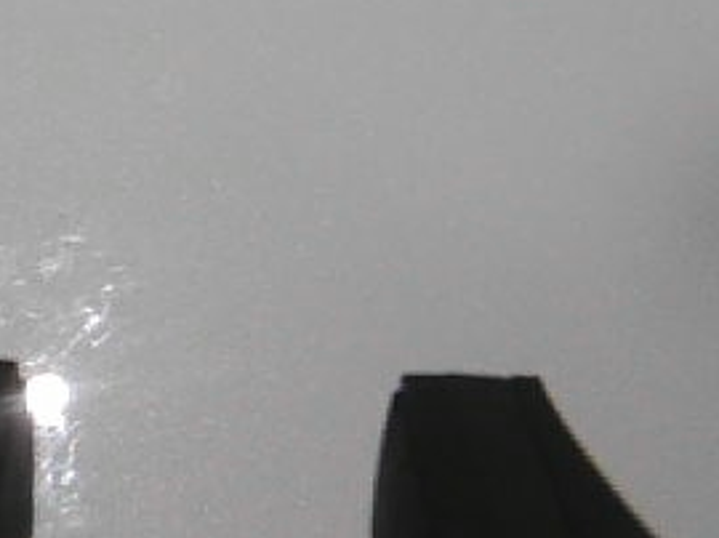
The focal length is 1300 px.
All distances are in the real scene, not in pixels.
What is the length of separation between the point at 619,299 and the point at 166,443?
0.412 ft

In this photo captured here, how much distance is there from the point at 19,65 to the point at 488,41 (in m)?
0.15

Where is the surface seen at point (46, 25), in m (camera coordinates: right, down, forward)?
(-0.098, -0.076, 0.398)

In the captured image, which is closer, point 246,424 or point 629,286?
point 246,424

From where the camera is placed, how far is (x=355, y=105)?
389mm

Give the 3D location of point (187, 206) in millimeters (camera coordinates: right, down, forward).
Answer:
(-48, -17, 362)

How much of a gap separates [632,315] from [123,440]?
0.14 metres

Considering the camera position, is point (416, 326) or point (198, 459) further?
point (416, 326)

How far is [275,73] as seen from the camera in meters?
0.39

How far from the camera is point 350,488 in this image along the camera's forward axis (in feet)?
1.04

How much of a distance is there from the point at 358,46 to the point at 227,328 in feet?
0.37

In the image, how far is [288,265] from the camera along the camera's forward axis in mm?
353

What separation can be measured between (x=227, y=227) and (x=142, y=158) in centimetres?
3.5

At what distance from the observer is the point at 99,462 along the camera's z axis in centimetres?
31.4

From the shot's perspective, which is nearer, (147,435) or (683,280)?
(147,435)

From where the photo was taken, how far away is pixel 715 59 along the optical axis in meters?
0.41

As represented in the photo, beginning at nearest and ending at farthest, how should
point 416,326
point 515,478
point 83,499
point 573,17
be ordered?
point 515,478 < point 83,499 < point 416,326 < point 573,17

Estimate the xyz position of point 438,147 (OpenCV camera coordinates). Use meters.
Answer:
(0.023, -0.035, 0.382)

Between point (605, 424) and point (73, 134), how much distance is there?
0.17m

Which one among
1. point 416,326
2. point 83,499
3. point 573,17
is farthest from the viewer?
point 573,17

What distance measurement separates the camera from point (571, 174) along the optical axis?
38.0 centimetres

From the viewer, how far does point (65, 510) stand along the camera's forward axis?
1.007ft

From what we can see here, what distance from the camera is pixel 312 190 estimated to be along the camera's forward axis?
36.9 cm
